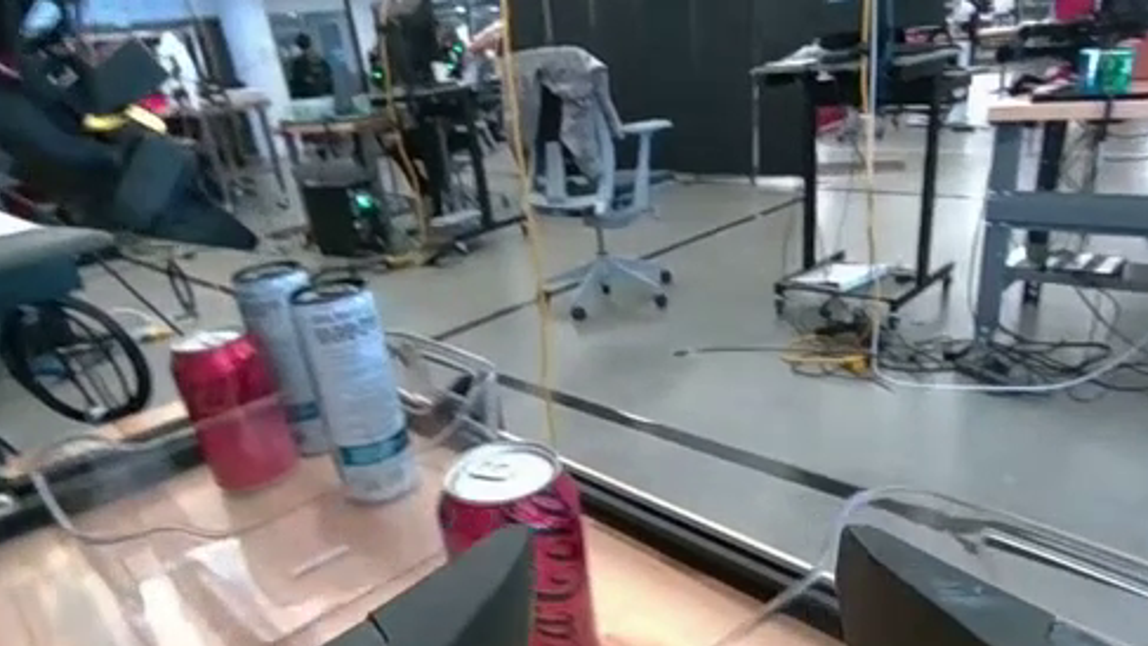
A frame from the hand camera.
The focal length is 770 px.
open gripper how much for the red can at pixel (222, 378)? Approximately 6.1 cm.
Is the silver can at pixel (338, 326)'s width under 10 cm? Yes.
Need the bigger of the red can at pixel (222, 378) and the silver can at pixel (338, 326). The silver can.
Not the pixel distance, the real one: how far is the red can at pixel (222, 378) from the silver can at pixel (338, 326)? Approximately 12.4 cm.
